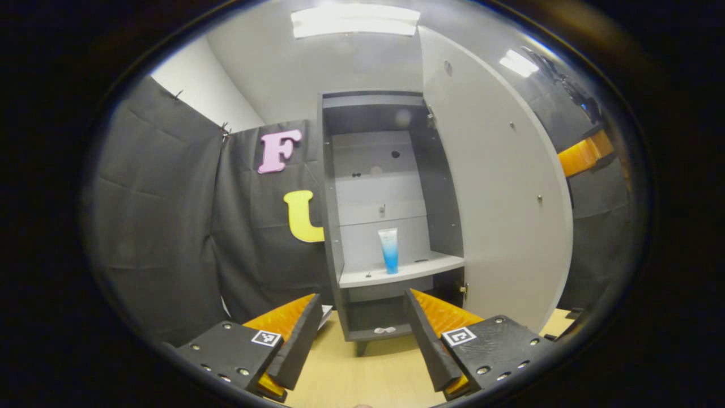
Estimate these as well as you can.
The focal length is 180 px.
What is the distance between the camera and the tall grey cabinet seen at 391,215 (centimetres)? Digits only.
76.0
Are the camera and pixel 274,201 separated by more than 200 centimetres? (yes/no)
No.
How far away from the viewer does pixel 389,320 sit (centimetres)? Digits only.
50.7
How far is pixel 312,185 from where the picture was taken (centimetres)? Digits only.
103.6
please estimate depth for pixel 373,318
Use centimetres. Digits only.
53.2
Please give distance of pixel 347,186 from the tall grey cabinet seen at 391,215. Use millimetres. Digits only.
237
